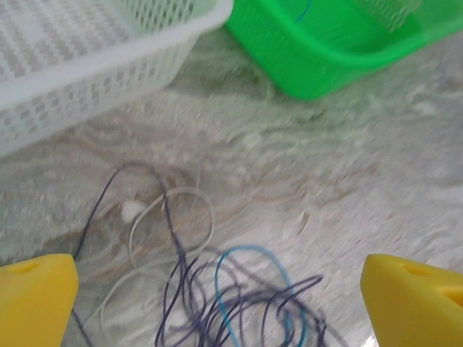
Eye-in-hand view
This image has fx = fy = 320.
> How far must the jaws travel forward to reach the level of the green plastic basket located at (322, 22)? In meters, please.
0.394 m
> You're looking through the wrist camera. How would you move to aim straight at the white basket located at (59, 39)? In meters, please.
left 0.167 m / up 0.037 m
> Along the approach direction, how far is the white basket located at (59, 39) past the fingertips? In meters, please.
0.279 m
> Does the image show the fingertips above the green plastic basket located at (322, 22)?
no
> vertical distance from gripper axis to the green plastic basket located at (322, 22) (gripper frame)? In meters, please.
up 0.047 m
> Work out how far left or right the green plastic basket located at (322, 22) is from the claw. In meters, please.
right 0.140 m
